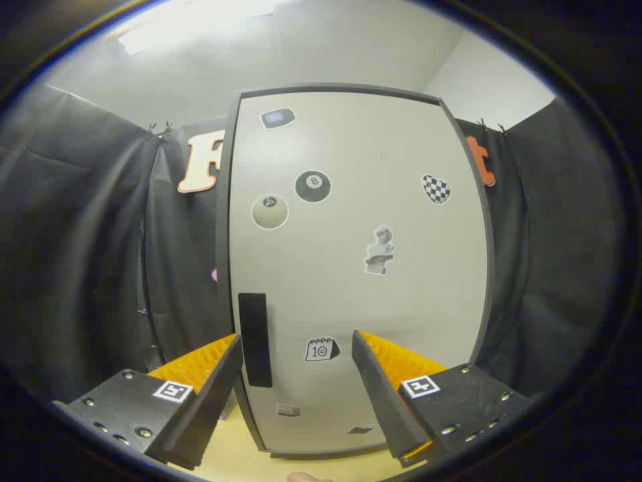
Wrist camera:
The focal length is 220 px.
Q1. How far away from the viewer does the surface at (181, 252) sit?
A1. Estimated at 69.2 centimetres.

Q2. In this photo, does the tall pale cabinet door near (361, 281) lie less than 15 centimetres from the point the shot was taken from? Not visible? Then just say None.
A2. no

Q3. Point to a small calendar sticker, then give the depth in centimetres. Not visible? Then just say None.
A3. (322, 349), 21.7 centimetres

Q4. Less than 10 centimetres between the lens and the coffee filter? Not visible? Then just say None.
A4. None

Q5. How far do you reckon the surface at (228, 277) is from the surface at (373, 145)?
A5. My estimate is 25.9 centimetres.

